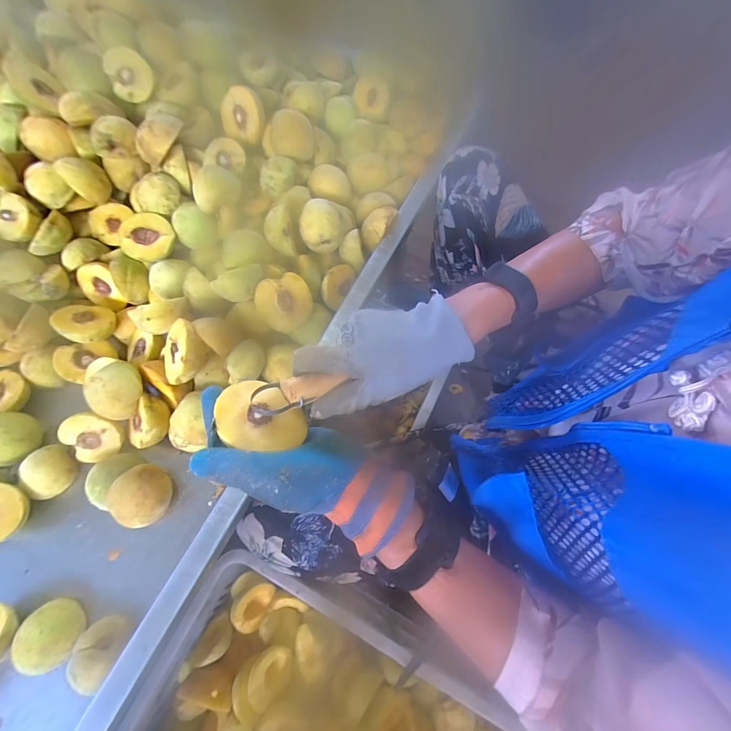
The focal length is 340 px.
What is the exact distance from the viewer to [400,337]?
0.881ft

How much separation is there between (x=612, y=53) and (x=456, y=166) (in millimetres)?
191

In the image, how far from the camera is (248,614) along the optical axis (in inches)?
19.29

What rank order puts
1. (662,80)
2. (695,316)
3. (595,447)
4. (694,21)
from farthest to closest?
1. (662,80)
2. (694,21)
3. (595,447)
4. (695,316)

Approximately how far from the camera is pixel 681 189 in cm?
24.8

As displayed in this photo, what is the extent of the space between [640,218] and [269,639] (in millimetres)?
659

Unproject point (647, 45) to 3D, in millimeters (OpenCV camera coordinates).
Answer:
(313, -356, 375)

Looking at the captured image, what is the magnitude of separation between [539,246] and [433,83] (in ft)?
1.239

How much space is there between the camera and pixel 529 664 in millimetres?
229

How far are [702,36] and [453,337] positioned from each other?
46.7 cm

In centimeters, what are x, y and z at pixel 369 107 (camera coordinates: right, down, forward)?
(0.6, -44.0, 57.6)

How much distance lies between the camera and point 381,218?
47.4 cm

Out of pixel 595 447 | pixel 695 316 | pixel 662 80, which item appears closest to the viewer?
pixel 695 316

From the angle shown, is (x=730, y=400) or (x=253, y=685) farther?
(x=253, y=685)

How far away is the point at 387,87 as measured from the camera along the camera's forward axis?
548 millimetres

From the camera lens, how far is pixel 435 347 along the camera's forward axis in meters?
0.270

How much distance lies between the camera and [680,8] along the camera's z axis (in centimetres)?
35.4

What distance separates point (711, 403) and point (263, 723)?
0.573 meters

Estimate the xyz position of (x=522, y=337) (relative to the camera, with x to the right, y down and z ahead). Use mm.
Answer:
(141, -25, 302)

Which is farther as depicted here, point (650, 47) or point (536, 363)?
point (650, 47)

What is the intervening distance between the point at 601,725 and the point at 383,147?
70.5 cm

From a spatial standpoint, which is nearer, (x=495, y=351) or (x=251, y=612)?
(x=495, y=351)

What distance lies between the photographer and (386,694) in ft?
1.558
